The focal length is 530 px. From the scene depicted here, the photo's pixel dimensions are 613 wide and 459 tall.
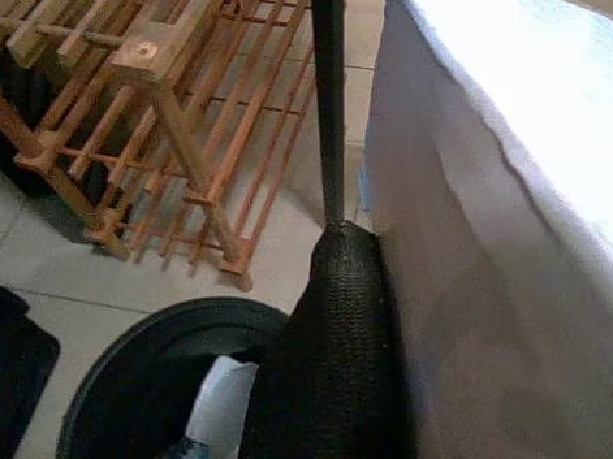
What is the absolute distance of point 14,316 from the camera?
2.229 feet

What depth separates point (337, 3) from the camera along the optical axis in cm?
43.1

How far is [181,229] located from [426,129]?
0.74 metres

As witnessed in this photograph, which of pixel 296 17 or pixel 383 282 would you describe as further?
pixel 296 17

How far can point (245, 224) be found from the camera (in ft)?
2.55

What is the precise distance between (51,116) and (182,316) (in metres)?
0.27

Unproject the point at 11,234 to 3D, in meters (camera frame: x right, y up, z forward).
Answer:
(-0.446, -0.007, 0.830)

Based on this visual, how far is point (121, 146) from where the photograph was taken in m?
0.69

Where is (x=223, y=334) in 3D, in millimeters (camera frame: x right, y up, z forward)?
(-86, -109, 557)

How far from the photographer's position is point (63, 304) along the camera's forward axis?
2.528 ft

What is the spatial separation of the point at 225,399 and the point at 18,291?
394 mm

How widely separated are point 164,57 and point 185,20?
0.127 feet

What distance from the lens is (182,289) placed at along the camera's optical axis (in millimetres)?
756

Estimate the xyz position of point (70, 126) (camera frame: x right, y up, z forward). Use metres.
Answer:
(-0.256, 0.112, 0.587)

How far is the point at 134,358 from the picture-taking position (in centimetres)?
50.9

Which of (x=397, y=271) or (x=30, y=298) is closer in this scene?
(x=397, y=271)

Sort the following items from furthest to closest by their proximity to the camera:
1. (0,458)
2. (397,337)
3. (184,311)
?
(0,458)
(184,311)
(397,337)

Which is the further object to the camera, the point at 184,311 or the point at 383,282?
the point at 184,311

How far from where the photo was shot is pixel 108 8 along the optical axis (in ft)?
1.35

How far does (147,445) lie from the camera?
22.15 inches

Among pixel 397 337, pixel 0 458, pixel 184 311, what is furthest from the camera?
pixel 0 458

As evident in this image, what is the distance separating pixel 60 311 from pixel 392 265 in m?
0.79

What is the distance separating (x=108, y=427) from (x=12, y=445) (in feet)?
0.85
